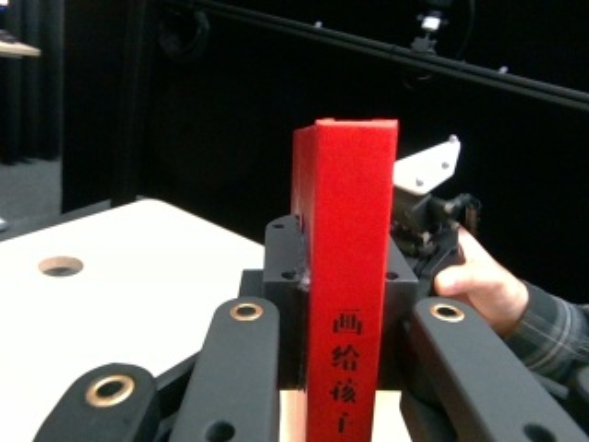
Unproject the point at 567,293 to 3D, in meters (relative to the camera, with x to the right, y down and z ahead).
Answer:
(0.766, 0.204, 1.128)

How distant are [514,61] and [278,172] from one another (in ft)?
2.58

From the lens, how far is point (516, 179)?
44.02 inches

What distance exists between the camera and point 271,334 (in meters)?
0.07

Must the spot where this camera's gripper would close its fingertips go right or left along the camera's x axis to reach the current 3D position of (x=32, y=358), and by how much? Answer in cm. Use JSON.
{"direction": "left", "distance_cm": 23.6}

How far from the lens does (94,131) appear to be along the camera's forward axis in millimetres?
1486

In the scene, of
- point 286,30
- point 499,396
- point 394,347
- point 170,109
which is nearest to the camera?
point 499,396

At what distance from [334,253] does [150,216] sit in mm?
622

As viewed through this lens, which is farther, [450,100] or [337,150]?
[450,100]

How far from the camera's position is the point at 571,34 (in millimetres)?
1028

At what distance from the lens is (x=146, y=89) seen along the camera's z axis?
5.092 feet

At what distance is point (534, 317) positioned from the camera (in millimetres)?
353

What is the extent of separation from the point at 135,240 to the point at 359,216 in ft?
1.80

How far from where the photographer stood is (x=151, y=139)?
1.66 metres

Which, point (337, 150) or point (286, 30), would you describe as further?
point (286, 30)

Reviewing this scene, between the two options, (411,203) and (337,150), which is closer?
(337,150)

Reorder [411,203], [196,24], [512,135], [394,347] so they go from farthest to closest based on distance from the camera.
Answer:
[196,24] → [512,135] → [411,203] → [394,347]

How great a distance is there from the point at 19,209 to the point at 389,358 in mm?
2127

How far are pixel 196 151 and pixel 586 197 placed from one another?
129.3cm

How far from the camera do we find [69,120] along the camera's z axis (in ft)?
4.55

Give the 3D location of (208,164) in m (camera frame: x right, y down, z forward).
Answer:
(-0.339, -0.222, 1.570)

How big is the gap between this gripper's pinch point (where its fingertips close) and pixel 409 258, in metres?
0.22

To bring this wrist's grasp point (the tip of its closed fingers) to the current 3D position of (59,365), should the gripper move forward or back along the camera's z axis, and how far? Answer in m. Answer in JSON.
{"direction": "forward", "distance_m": 0.226}

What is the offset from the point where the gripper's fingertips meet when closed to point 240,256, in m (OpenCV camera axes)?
(-0.090, 0.048, 0.487)

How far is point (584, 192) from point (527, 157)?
0.17m

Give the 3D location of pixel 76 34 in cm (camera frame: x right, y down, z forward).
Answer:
(-72.8, -62.3, 130.1)

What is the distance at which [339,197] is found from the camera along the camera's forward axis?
6.7cm
